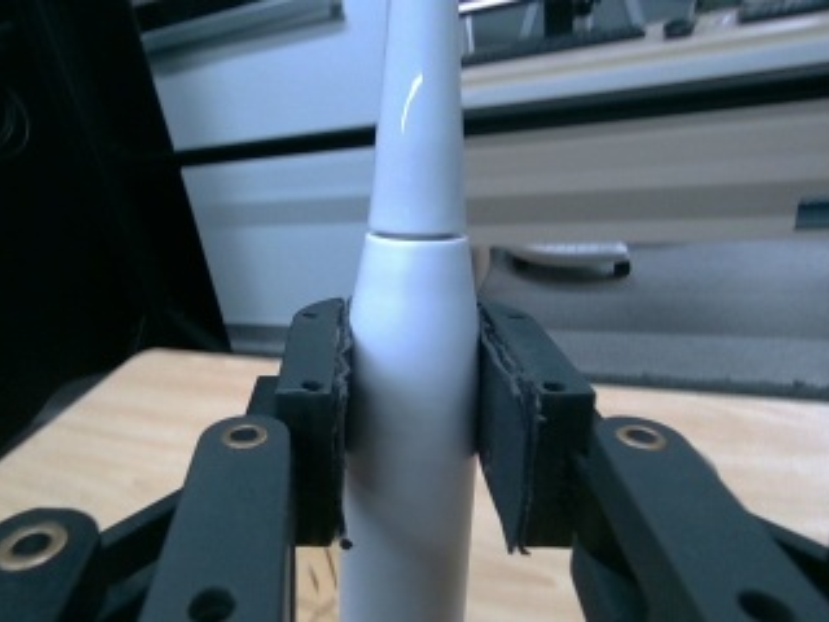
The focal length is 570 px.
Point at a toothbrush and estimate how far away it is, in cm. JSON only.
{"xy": [413, 390], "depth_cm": 9.2}
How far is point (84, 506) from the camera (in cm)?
43.9
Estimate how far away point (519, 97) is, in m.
1.149
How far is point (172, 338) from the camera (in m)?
1.631
